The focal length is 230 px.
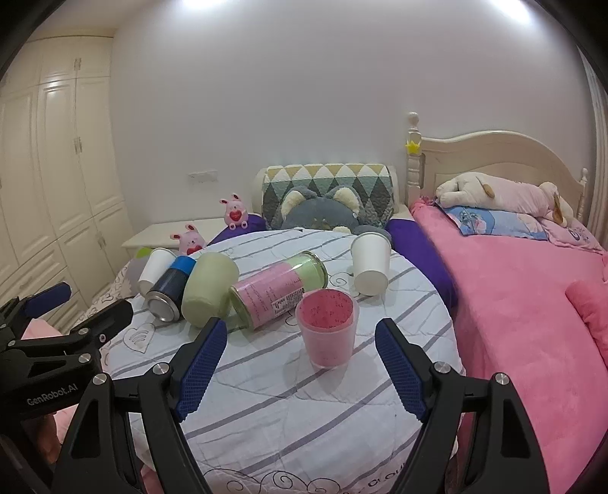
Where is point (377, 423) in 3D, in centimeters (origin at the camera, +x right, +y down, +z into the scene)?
(7.2, 15.2, 17.0)

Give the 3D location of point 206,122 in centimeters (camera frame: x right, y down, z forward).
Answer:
(-57.2, -84.7, 117.9)

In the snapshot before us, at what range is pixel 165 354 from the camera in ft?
0.846

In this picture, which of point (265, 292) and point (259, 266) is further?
point (259, 266)

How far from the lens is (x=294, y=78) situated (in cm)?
97.6

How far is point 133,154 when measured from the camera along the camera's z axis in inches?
53.57

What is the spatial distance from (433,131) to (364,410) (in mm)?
1324

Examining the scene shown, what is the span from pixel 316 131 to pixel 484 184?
3.017 feet

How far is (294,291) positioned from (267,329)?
0.062 metres

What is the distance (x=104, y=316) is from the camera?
98 mm

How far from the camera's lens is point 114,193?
1.477 metres

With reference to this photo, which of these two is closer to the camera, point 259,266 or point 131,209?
point 259,266

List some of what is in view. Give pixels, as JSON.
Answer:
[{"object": "pink bed", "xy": [532, 304]}, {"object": "pink cup", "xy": [327, 327]}]

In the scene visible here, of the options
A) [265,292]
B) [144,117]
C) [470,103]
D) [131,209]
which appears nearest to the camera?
[265,292]

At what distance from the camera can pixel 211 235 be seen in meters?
1.283

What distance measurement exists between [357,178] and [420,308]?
2.953 ft

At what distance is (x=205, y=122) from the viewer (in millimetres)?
1184

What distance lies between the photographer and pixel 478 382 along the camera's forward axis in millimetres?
60
